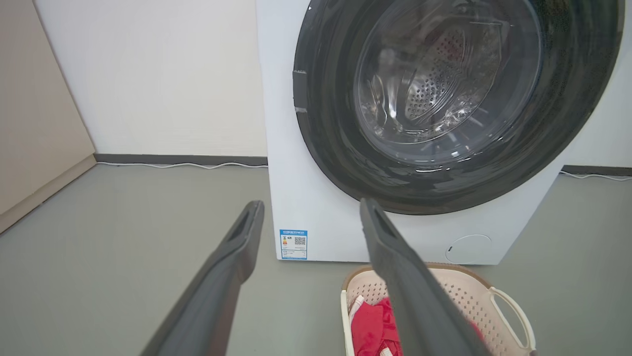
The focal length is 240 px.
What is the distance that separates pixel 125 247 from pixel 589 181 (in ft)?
6.35

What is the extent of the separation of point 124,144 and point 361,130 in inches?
39.36

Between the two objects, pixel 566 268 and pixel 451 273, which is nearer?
pixel 451 273

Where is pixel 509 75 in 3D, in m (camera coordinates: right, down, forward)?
(0.314, -0.187, 0.390)

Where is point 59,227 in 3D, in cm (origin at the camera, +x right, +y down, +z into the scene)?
(-74.5, 10.5, 68.3)

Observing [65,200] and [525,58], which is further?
[65,200]

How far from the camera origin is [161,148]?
3.220 feet

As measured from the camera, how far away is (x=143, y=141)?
0.96m

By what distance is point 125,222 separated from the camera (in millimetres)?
729

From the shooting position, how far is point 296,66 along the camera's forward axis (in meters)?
0.36

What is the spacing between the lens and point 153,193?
87.1 centimetres

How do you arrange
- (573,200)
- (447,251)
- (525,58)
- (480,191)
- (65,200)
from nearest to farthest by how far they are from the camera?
(525,58) < (480,191) < (447,251) < (65,200) < (573,200)

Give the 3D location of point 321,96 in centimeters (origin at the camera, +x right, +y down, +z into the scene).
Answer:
(0.8, -14.9, 38.8)

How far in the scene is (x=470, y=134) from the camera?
45.9 centimetres

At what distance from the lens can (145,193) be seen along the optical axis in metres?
0.87

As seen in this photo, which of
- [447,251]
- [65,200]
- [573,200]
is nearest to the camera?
[447,251]

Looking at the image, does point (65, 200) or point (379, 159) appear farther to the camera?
point (65, 200)

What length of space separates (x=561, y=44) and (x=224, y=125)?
3.032 feet

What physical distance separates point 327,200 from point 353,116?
18.3cm

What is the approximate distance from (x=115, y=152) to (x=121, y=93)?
261 mm

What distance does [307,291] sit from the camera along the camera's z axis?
58.2 centimetres

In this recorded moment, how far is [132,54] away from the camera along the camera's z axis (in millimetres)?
790

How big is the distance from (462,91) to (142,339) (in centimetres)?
73.8
